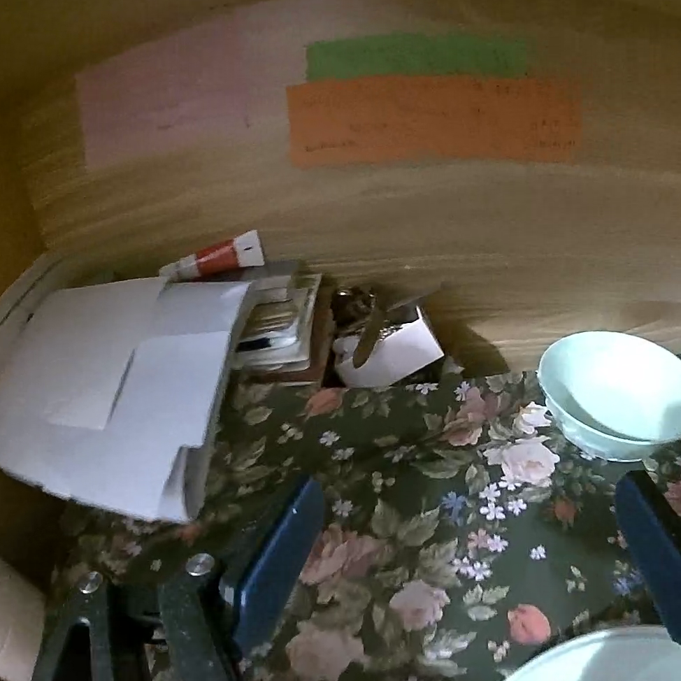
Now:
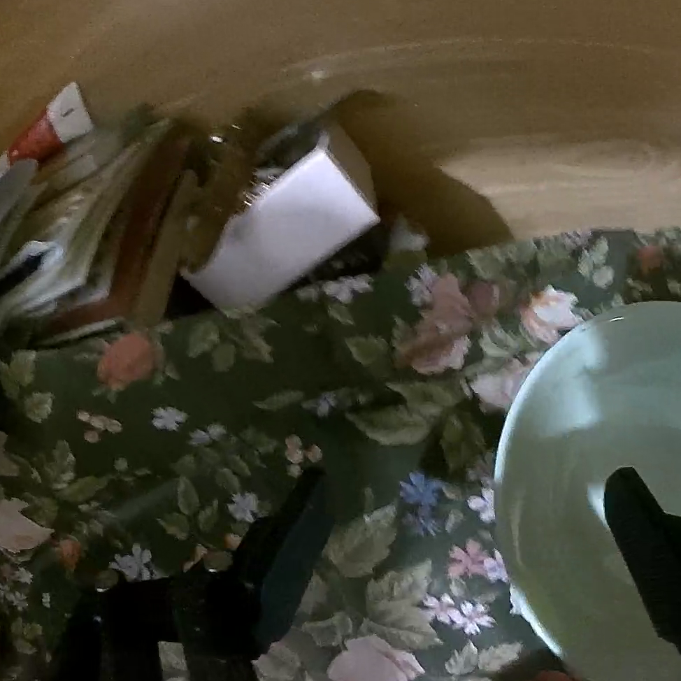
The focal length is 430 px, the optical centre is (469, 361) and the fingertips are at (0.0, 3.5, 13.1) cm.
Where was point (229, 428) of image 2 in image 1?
[354, 453]
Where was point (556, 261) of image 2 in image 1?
[535, 386]
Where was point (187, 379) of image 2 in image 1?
[346, 418]
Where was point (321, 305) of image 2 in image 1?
[414, 394]
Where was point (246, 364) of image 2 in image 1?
[376, 417]
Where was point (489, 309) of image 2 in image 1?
[494, 410]
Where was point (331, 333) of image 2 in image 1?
[418, 408]
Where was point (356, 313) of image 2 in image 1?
[429, 401]
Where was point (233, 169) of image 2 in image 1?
[377, 319]
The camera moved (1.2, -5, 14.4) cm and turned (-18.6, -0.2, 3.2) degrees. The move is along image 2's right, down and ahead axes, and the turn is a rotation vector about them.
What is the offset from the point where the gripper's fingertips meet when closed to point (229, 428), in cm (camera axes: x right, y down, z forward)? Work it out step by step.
Match in image 1: (354, 453)
Lens distortion: too large to triangulate
Depth by eye ≈ 13.5 cm
Right of the camera ≈ -8.5 cm
Down from the camera ≈ 2.4 cm
From the fingertips = (right, down, depth) - fingertips = (-8.5, 2.4, 13.5) - (0.0, 3.5, 13.1) = (-8.5, -1.1, 0.4) cm
Between the fingers? no
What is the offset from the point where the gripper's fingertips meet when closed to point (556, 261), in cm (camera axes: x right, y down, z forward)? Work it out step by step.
Match in image 1: (535, 386)
Lens distortion: too large to triangulate
Depth by eye ≈ 21.8 cm
Right of the camera ≈ 4.6 cm
Down from the camera ≈ -5.3 cm
From the fingertips = (right, down, depth) - fingertips = (4.6, -5.3, 21.8) - (0.0, 3.5, 13.1) = (4.6, -8.8, 8.7) cm
Between the fingers? no
